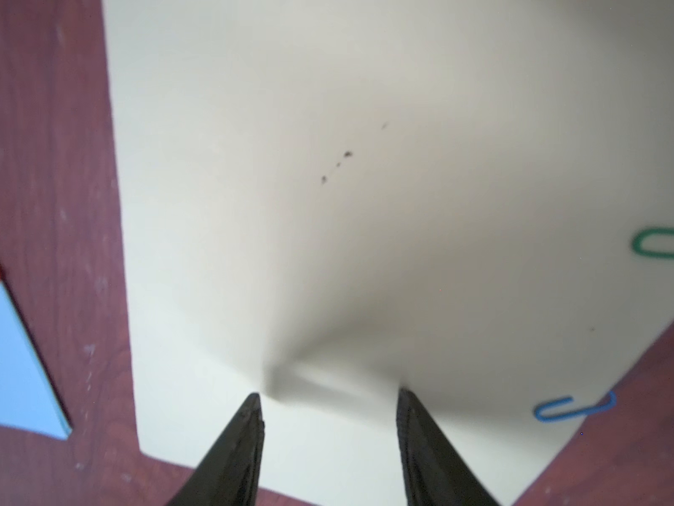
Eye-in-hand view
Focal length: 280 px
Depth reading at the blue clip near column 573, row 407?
Approximately 93 millimeters.
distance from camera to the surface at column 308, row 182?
73 millimeters.
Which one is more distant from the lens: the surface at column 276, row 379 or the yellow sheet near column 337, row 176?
The surface at column 276, row 379 is farther.
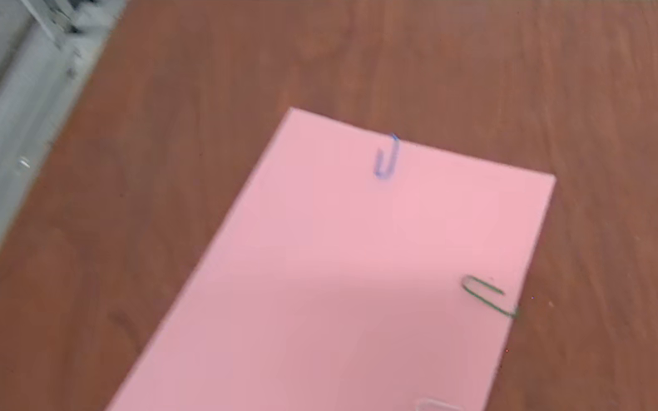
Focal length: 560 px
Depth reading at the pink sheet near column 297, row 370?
Approximately 258 millimeters.
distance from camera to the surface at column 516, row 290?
248 millimeters.
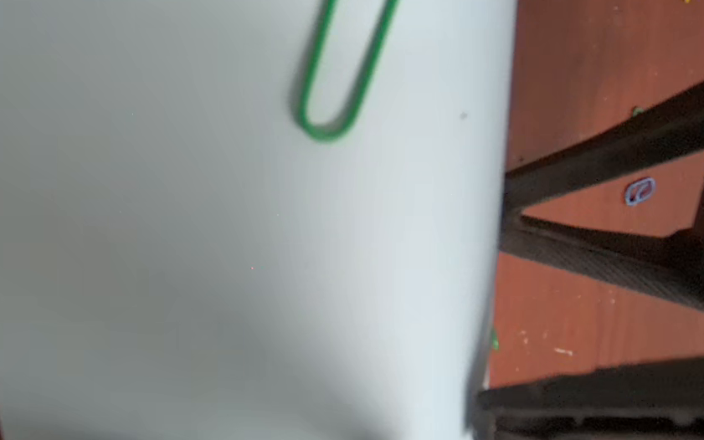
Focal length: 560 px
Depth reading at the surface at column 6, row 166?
Approximately 72 millimeters.
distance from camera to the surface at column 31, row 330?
80 millimeters.
